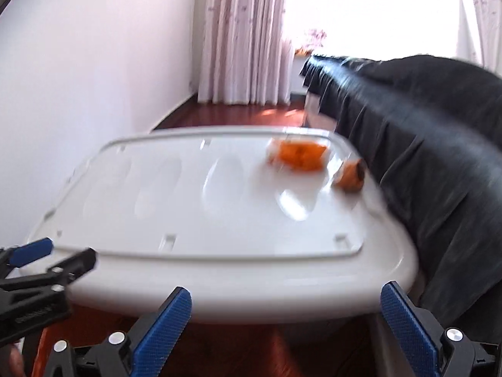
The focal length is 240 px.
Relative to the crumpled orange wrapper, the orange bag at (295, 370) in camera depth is closer.
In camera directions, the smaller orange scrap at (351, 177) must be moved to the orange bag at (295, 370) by 94mm to the left, 237mm down and 138mm back.
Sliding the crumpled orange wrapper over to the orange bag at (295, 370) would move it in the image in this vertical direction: down.
